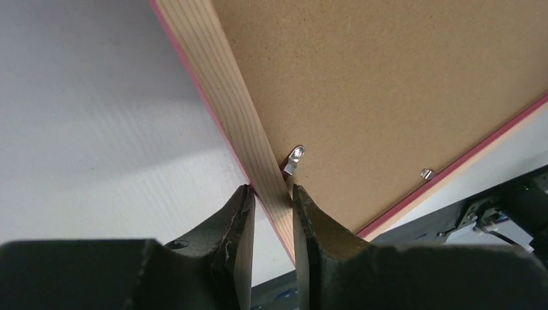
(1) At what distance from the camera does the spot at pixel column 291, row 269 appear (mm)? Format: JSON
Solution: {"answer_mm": 350}
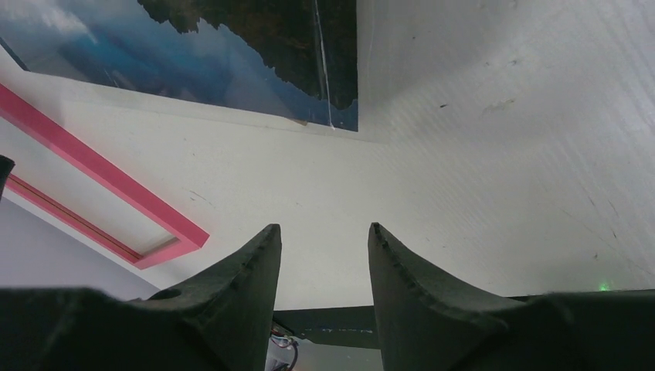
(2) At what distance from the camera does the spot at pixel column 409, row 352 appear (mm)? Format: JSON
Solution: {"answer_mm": 74}
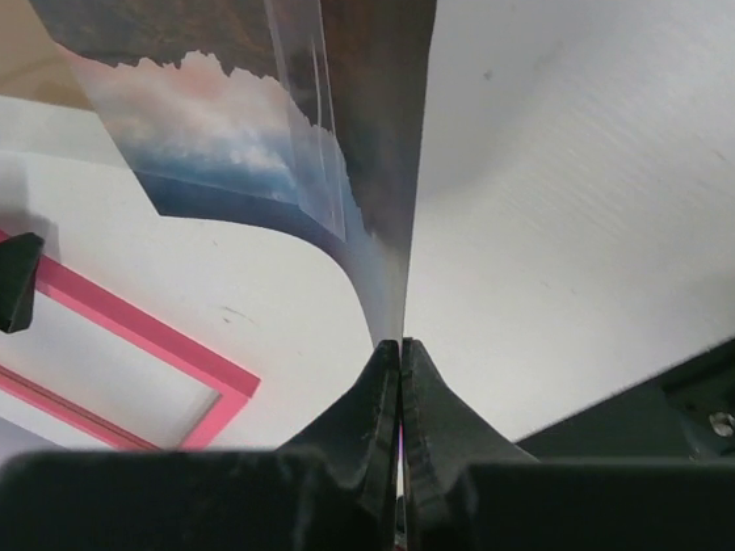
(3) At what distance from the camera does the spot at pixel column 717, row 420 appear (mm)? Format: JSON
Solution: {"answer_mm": 314}
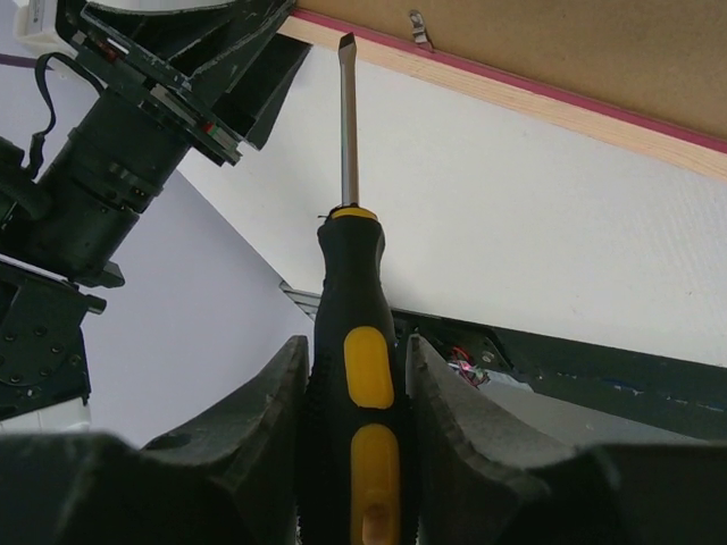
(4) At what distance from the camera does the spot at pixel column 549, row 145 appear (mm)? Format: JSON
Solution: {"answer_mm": 264}
